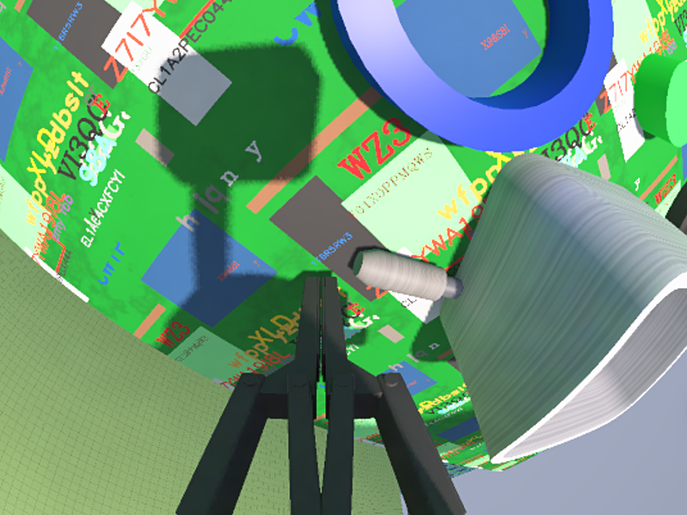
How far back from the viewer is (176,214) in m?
0.122

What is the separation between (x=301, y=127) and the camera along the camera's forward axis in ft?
0.353

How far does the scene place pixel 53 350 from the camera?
0.278 meters

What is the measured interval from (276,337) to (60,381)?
13.81 inches

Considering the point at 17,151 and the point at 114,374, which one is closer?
the point at 17,151

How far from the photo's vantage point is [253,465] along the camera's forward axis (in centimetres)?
42.8

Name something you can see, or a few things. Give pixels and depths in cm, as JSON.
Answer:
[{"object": "cylinder", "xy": [647, 109], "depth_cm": 9.6}, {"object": "plug", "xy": [405, 276], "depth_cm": 13.3}, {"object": "bin", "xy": [571, 305], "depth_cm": 8.0}]

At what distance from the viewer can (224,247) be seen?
135 millimetres

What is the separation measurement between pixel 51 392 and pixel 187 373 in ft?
0.747

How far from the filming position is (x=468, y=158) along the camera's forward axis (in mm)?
120

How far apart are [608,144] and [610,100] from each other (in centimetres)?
2.3

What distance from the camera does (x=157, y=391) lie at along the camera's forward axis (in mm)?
384

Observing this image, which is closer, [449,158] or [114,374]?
[449,158]

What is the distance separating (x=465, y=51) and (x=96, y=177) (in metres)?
0.161

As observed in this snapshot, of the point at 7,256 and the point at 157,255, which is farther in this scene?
the point at 7,256

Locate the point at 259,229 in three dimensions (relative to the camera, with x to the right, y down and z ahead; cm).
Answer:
(-3.6, -1.2, 13.1)

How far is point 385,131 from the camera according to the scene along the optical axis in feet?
0.364

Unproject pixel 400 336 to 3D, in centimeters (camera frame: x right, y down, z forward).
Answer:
(3.4, 4.6, 18.1)
